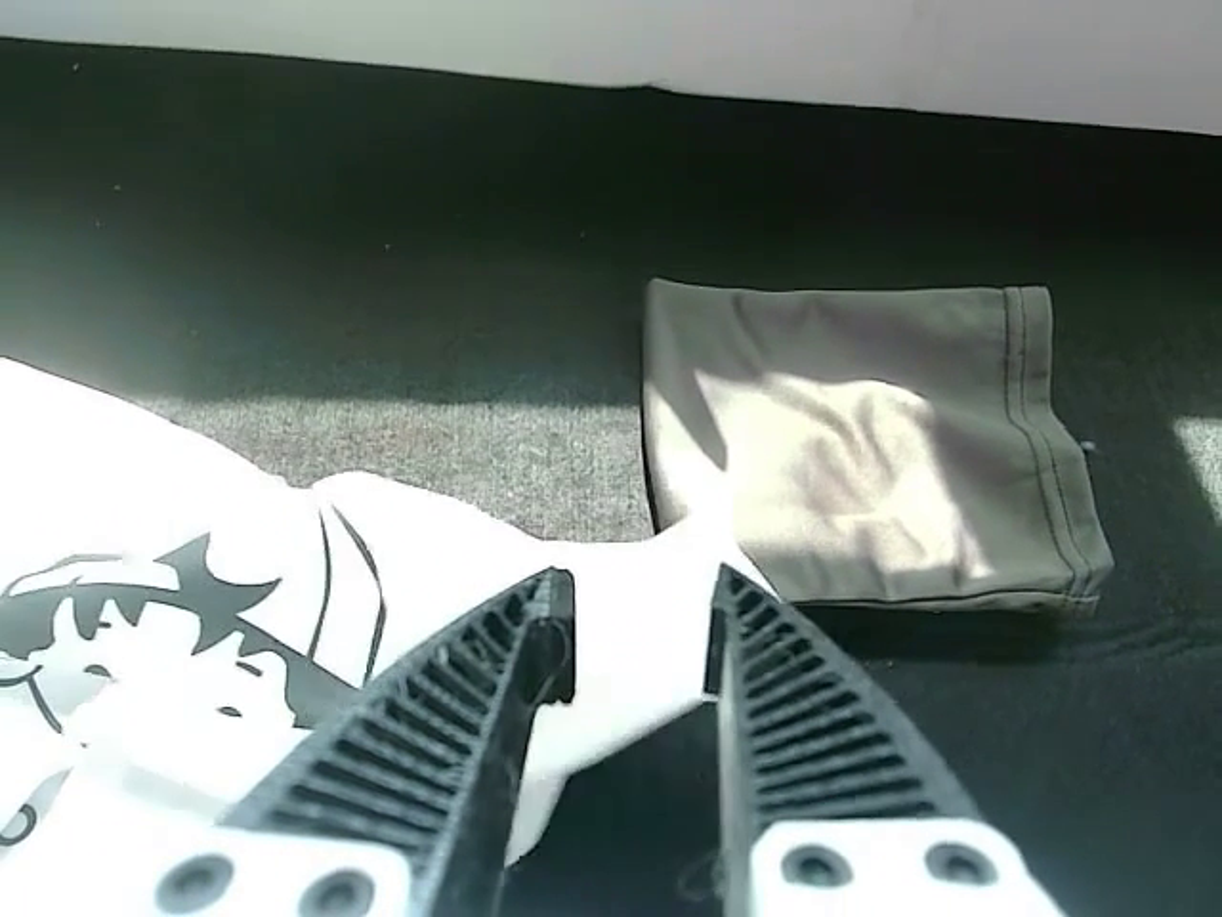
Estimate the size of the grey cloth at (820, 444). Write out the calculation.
Real size ≈ 17.1 cm
Opposite edges: (647, 442), (1082, 449)
Apparent size = √((1082 - 647)² + (449 - 442)²) = 435 px
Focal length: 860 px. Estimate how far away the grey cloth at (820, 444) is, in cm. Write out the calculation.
Distance from the camera = focal length · real size / apparent size = 860 · 17.1 / 435 = 33.8 cm
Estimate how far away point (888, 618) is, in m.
0.347
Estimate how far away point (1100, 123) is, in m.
0.478
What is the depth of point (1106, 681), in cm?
34.7
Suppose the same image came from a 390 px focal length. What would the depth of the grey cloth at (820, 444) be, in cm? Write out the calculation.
Distance from the camera = focal length · real size / apparent size = 390 · 17.1 / 435 = 15.3 cm
